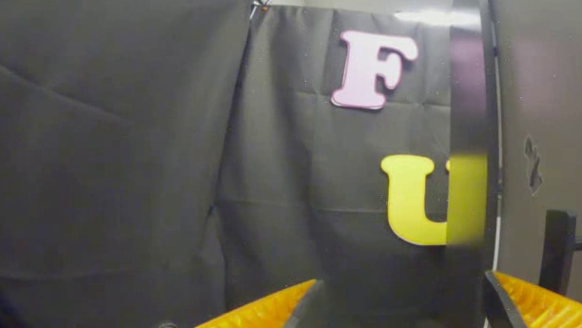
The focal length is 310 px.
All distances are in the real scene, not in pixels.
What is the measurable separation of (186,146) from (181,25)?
0.376m

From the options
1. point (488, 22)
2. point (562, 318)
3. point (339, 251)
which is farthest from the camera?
point (339, 251)

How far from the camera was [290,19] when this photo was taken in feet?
3.517

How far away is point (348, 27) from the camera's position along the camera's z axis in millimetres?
1042

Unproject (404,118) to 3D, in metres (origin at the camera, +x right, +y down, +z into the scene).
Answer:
(0.373, -0.171, 0.940)

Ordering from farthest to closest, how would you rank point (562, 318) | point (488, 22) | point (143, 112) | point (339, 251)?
point (339, 251) > point (143, 112) > point (488, 22) > point (562, 318)

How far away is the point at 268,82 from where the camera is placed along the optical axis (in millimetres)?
1018

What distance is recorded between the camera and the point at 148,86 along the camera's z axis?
0.671 meters

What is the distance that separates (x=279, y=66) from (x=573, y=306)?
1.076 m

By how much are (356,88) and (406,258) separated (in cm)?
66.1

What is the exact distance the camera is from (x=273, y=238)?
36.43 inches

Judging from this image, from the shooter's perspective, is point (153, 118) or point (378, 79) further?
point (378, 79)

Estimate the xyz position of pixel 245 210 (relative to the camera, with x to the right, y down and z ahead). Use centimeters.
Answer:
(-14.8, 16.5, 94.4)

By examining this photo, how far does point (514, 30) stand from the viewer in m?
0.276

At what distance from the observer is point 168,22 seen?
0.684 meters

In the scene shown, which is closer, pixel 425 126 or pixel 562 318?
pixel 562 318

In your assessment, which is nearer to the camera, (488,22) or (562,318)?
(562,318)

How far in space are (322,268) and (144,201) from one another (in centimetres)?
56.3

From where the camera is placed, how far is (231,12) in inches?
37.11

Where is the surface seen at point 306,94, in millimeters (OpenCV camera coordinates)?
(47, -262, 998)

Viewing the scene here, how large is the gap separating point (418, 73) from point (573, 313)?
3.471 ft

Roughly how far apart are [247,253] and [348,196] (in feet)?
1.257

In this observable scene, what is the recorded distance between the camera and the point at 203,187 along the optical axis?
89.5 cm
